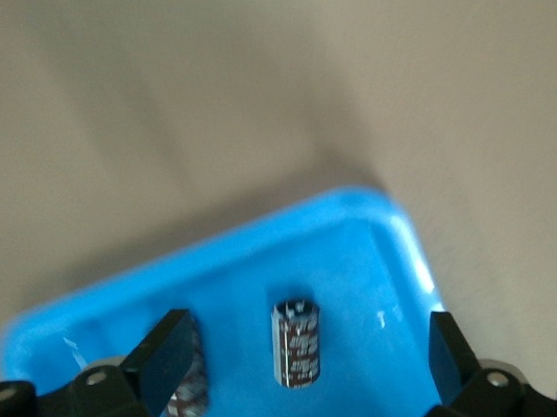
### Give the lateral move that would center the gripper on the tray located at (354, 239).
0.9 in to the right

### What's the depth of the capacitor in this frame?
roughly 9.7 in

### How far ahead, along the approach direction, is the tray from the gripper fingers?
roughly 3.9 in

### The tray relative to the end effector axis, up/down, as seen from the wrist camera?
0.6 in up

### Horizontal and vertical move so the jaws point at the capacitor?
0.5 in to the left / 1.8 in down

